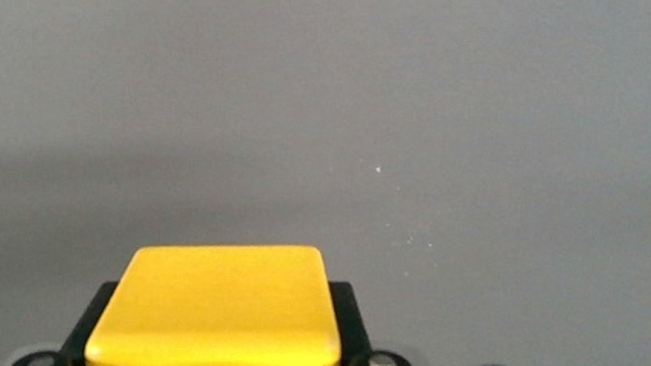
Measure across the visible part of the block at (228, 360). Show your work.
Real size ≈ 5.0 cm
Opposite edges: (86, 360), (340, 360)
Apparent size = 340 - 86 = 254 px
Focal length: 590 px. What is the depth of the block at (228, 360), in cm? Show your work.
Distance from the camera = focal length * real size / apparent size = 590 * 5.0 / 254 = 11.6 cm
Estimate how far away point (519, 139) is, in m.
0.50
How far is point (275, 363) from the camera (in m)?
0.11
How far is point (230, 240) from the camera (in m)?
0.53
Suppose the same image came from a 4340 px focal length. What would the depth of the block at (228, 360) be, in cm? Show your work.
Distance from the camera = focal length * real size / apparent size = 4340 * 5.0 / 254 = 85.4 cm
